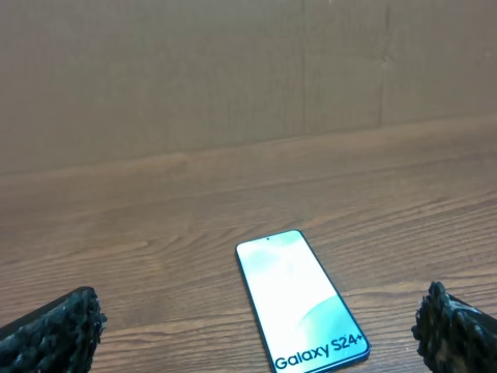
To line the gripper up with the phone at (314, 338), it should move 38 millimetres to the right and 146 millimetres down.
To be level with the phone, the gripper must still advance 110 millimetres.
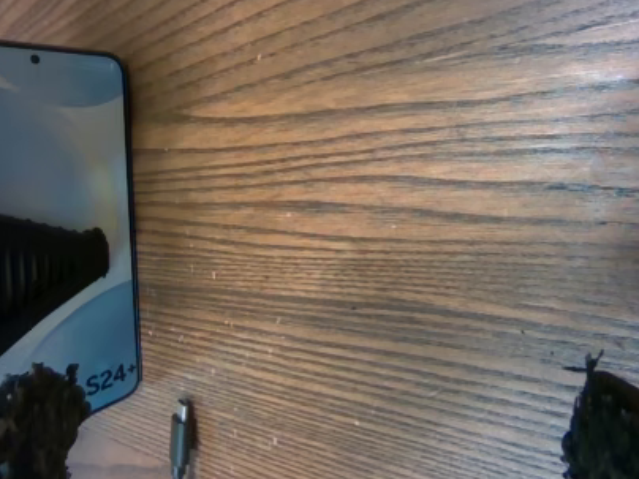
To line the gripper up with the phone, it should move 114 millimetres to the left and 29 millimetres up.
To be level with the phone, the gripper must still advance 110 millimetres.
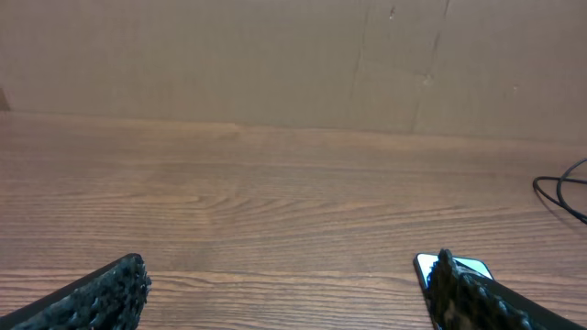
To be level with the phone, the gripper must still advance 171 millimetres.
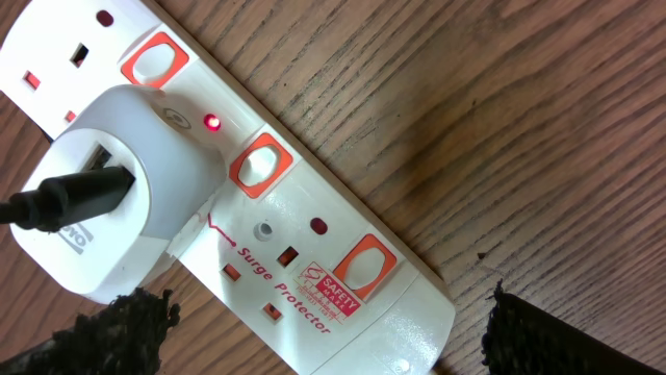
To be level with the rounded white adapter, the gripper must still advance 10 millimetres.
